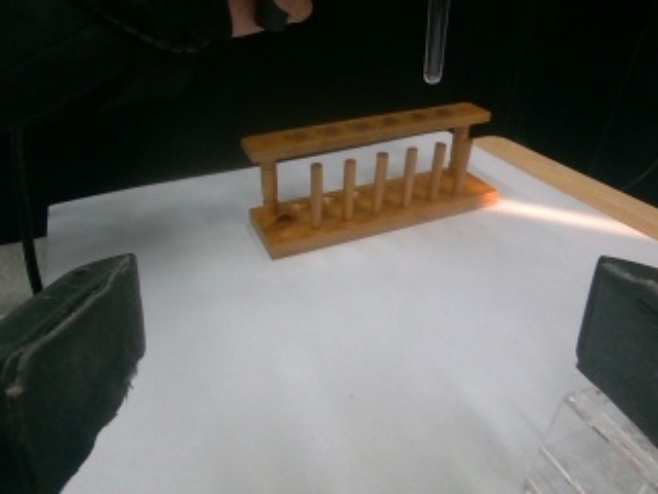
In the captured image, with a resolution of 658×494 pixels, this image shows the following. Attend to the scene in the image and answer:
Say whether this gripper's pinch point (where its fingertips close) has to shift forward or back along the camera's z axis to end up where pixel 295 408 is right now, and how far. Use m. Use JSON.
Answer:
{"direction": "forward", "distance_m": 0.147}

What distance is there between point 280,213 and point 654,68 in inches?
51.85

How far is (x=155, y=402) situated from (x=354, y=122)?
284 mm

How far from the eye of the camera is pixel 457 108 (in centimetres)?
44.1

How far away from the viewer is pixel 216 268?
1.209 ft

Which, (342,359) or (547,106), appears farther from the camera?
(547,106)

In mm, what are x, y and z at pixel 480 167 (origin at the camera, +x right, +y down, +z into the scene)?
(177, -93, 532)

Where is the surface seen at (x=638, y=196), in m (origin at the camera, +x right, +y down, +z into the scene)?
(0.956, -0.156, 1.405)

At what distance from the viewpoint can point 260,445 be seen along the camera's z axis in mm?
241

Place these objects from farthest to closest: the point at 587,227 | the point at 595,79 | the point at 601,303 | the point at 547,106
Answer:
the point at 547,106 > the point at 595,79 > the point at 587,227 > the point at 601,303

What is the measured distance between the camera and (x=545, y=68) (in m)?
1.39

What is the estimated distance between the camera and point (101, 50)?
301 mm

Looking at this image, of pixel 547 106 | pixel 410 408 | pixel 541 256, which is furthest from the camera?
pixel 547 106

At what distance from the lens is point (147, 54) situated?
32.6cm

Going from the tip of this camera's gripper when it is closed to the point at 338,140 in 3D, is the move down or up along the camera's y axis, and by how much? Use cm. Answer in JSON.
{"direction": "up", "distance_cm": 9.7}

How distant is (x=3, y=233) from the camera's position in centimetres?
125.3

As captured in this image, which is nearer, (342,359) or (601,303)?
(601,303)

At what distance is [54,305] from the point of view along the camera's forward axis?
6.6 centimetres

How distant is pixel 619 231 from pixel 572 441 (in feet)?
0.91

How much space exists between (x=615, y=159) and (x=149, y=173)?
137.2cm

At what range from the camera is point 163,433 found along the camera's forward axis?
0.807ft

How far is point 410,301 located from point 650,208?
1.110ft

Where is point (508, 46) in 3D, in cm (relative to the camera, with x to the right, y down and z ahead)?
(56.3, -62.9, 141.3)

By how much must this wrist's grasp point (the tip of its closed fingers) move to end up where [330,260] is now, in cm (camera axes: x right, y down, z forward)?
(-0.4, 0.5, 26.8)

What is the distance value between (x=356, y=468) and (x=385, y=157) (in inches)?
9.60

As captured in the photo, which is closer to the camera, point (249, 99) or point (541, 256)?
point (541, 256)

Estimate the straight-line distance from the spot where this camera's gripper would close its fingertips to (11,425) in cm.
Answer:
7.6
